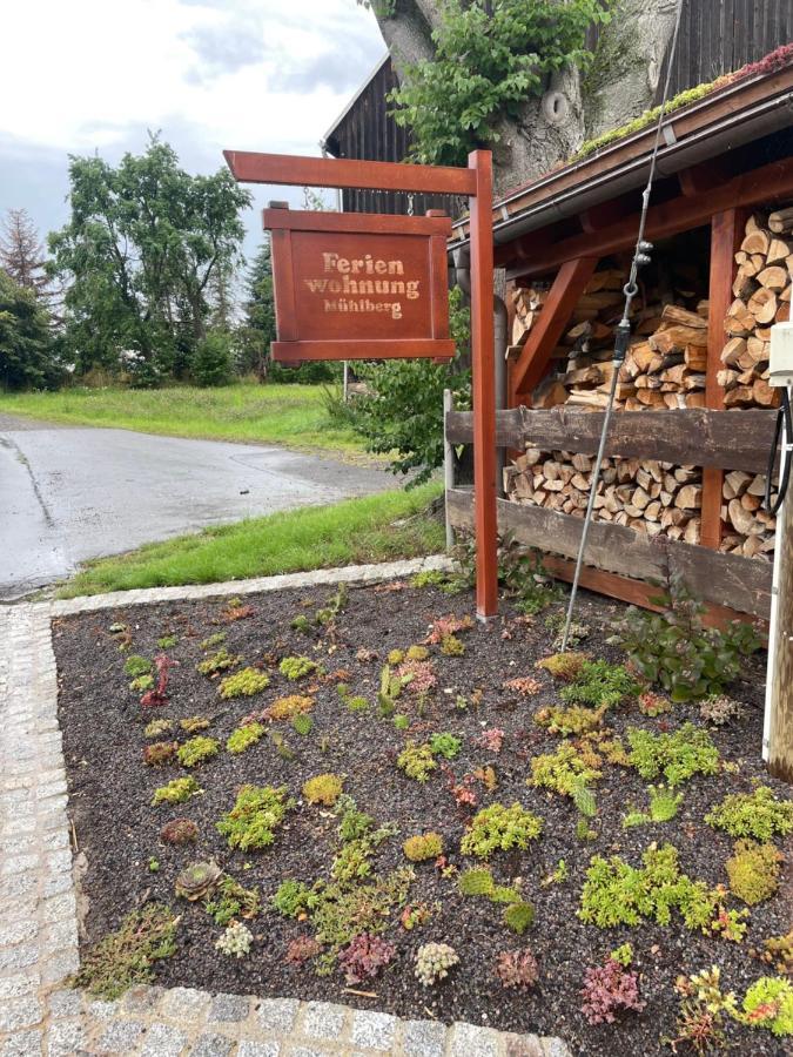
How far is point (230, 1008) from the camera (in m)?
1.936
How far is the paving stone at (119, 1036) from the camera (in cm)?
186.0
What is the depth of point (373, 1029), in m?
1.843
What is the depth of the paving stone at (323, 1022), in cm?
187.9
